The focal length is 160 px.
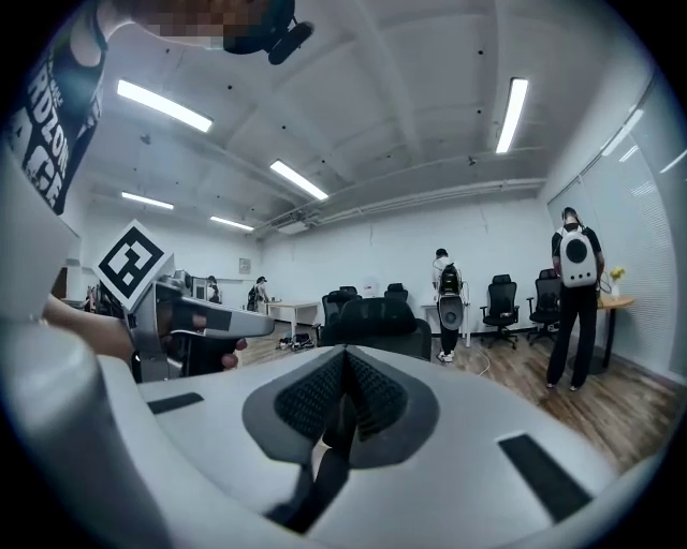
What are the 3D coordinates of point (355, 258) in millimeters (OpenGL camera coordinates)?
(202, 249, -3964)

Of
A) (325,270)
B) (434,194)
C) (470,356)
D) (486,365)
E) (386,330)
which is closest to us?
(386,330)

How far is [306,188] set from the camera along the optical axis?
103.89 inches

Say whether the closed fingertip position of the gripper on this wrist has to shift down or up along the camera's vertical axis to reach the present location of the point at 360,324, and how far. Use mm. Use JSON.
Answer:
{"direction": "down", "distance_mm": 201}

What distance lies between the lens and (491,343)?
81.73 inches

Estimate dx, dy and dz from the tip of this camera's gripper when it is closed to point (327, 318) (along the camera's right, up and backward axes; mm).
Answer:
(-289, -699, -2257)

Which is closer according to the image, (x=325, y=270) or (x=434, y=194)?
(x=434, y=194)

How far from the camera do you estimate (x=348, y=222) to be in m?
4.198

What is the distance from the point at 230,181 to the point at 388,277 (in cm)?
424.0

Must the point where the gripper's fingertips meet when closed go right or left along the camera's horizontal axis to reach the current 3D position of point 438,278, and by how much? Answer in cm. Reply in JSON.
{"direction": "right", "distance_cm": 124.9}

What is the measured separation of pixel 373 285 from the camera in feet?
11.815

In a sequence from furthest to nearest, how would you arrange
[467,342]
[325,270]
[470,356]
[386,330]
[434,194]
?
[325,270] > [434,194] > [467,342] > [470,356] > [386,330]

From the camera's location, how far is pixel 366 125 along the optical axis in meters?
2.276

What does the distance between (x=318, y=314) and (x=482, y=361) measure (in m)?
3.792

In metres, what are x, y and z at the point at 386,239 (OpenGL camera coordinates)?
(0.905, 0.678, -3.643)

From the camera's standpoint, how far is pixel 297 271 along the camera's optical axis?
4.874 meters

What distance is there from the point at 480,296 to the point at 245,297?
264.58 inches

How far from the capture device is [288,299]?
4929mm

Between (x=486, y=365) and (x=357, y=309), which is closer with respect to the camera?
(x=357, y=309)

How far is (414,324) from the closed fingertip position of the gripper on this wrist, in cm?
68.3

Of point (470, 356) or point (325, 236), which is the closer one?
point (470, 356)

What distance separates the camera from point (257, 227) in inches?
180.49

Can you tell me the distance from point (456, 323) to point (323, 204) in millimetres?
3890

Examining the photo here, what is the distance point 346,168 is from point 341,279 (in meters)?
2.641

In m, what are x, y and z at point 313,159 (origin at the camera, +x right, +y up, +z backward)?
(-0.702, 2.293, -2.970)

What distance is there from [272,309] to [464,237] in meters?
5.829

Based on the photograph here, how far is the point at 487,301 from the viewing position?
248.5 cm
